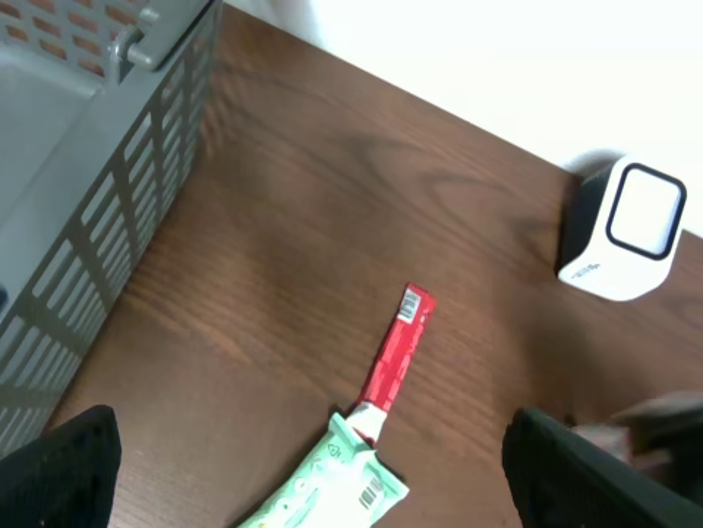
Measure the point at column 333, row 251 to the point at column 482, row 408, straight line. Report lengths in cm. Approximately 20.2cm.
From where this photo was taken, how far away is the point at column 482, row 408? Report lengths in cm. Approximately 45.4cm.
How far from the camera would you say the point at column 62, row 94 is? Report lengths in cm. Approximately 41.2cm.
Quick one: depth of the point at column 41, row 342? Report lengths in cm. Approximately 21.5cm.
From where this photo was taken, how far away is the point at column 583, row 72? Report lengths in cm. Approximately 47.0cm.
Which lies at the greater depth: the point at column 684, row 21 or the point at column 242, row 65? The point at column 242, row 65.
